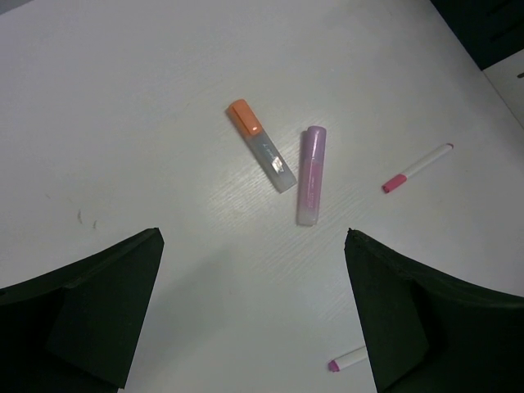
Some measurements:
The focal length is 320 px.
**Question:** Where is the white pen left-right relative to the gripper fingers, and how far? Answer in cm. Positive means right.
**Answer:** +21.1

**Question:** How far must you still advance to be level with the white pen? Answer in cm.
**Answer:** 21.9

